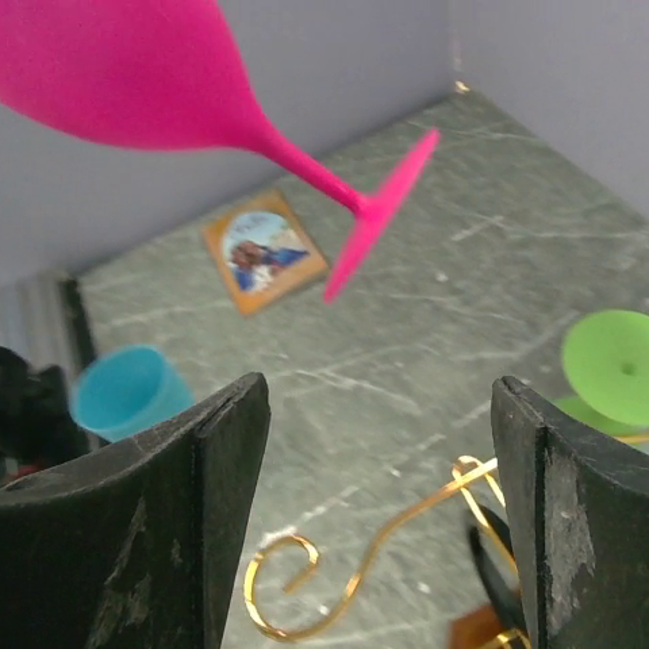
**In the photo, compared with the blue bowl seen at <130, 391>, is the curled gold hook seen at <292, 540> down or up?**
down

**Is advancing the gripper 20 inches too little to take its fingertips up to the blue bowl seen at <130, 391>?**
No.

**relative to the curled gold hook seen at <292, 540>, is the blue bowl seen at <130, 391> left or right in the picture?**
left

